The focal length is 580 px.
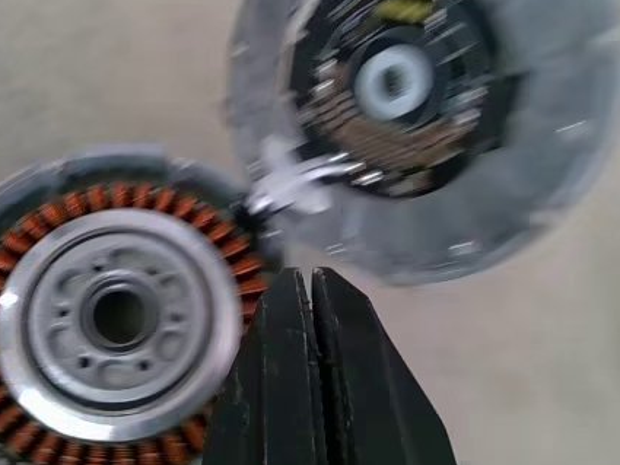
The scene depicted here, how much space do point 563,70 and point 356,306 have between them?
7.0cm

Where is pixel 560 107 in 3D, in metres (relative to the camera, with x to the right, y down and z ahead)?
(0.050, -0.025, 0.119)

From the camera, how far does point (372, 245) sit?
14.0 centimetres

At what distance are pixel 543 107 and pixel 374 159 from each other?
0.124ft

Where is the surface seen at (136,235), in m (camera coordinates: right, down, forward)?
(-0.047, 0.001, 0.151)

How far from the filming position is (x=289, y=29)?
14.3 centimetres

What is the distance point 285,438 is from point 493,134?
8.6cm

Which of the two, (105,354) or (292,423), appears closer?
(292,423)

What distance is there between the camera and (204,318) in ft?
0.47

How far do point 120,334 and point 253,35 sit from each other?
86 millimetres

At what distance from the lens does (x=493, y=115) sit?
12.6 cm

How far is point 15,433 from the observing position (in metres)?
0.13

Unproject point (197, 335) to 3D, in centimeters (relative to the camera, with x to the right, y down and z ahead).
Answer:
(-2.8, 2.6, 14.2)

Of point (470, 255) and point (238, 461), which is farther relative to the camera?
point (470, 255)

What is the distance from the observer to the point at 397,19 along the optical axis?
0.431 feet

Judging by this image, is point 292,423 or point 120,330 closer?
point 292,423

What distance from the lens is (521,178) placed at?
0.12 meters

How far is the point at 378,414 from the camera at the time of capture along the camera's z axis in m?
0.07

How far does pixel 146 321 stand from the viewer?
0.467 ft

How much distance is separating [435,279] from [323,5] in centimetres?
7.0

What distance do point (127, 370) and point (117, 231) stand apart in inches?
1.47
